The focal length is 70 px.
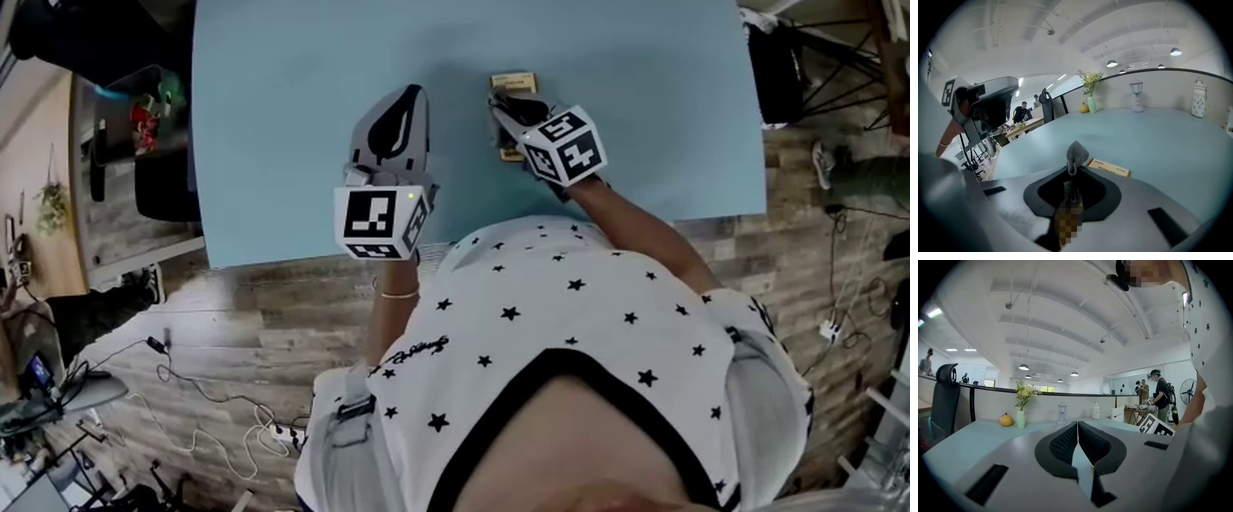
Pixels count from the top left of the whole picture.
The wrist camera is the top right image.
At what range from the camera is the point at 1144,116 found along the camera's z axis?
280mm

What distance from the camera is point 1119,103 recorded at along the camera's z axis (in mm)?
502

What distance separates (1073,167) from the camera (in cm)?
9.5

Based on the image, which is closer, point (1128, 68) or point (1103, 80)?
point (1103, 80)

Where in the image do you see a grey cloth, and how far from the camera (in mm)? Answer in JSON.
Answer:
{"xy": [1076, 154], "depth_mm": 103}

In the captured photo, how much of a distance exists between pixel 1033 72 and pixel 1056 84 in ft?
10.267

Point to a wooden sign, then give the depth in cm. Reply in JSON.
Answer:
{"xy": [1109, 168], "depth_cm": 11.4}

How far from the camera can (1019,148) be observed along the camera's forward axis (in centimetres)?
33.4

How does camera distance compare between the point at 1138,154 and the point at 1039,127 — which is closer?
the point at 1138,154

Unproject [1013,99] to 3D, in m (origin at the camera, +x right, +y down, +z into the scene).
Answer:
(-3.924, -1.820, 3.718)

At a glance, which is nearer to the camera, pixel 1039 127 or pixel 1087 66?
pixel 1039 127

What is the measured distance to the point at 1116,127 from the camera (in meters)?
0.270

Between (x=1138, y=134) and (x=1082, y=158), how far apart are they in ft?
0.675

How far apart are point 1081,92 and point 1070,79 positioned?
4988 mm

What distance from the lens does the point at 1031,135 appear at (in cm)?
50.0

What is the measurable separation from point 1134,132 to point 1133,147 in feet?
0.267

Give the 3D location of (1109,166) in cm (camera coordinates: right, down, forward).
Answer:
(6.0, 6.8, 11.8)

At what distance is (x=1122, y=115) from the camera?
0.362 m

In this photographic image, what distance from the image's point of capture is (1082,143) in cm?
24.0
